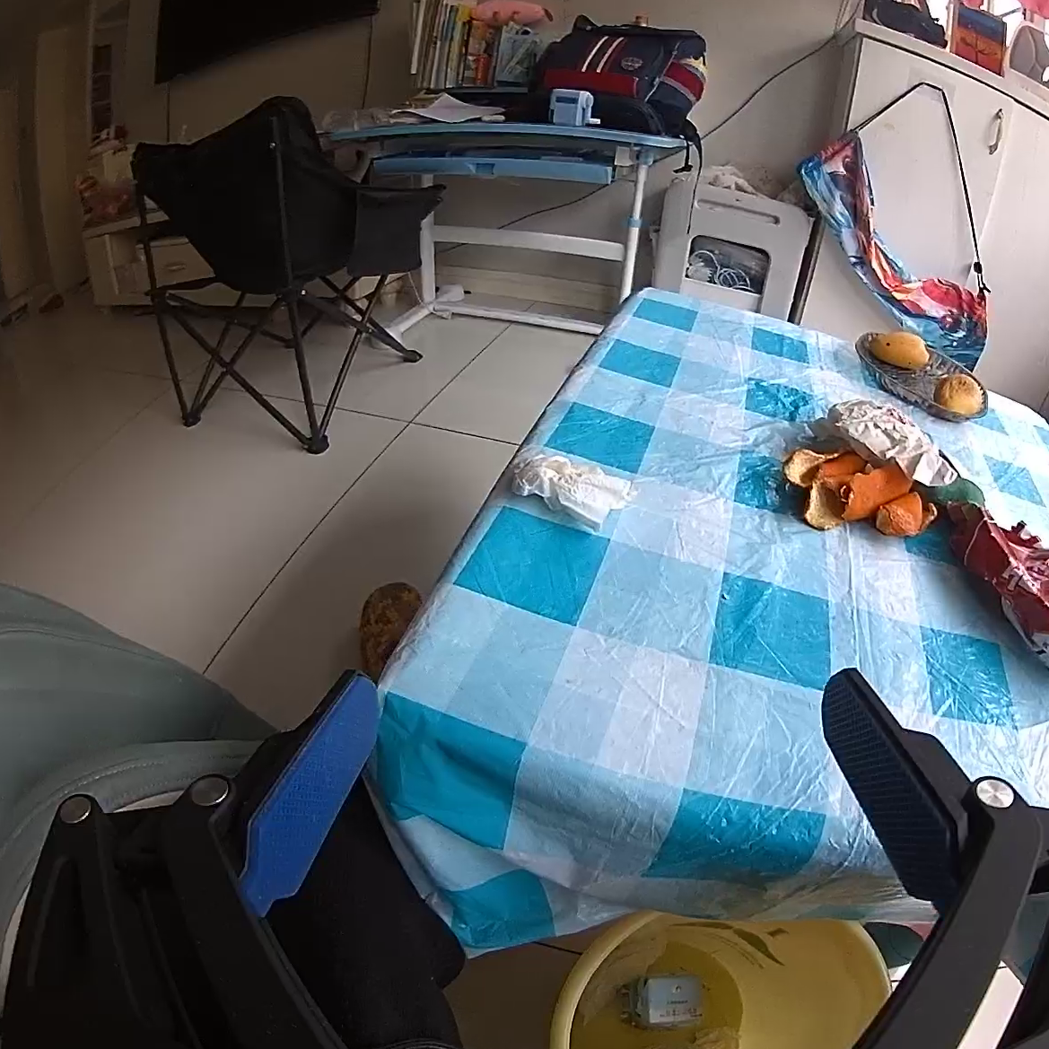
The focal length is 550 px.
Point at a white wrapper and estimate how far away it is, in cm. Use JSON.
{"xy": [567, 485], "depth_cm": 26.0}
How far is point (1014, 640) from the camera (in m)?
0.237
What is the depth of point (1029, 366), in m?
1.128
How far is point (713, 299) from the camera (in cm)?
129.2
